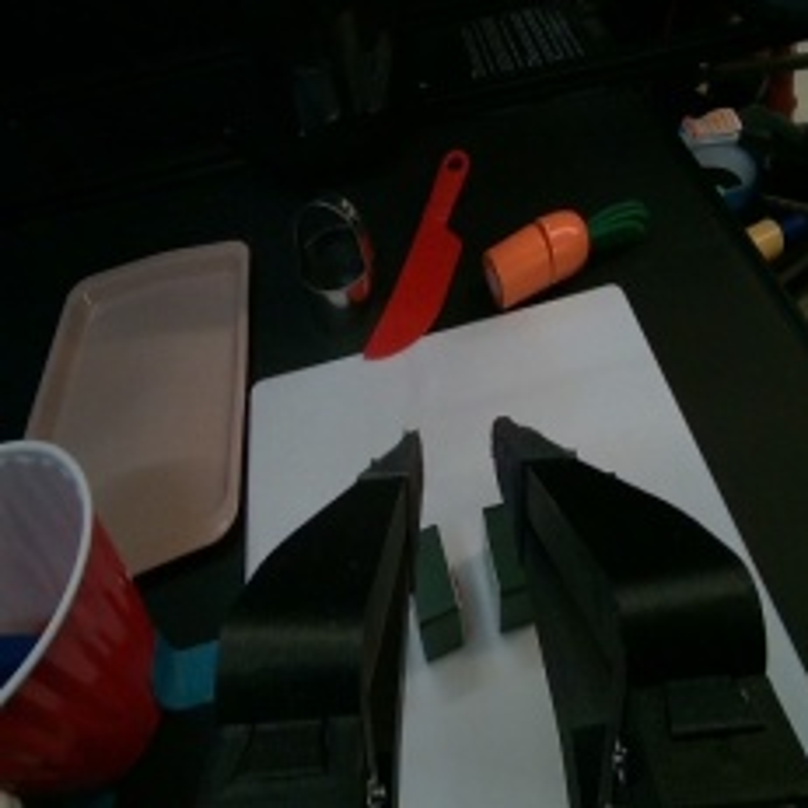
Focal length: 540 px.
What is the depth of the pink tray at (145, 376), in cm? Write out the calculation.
Real size ≈ 20.0 cm
Opposite edges: (138, 264), (138, 571)
Size in pixels = 571 − 264 = 307 px
Distance = focal length × real size / size in pixels = 540 × 20.0 / 307 = 35.2 cm
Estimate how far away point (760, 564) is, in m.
0.27
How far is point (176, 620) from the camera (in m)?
0.28
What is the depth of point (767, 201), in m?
0.58
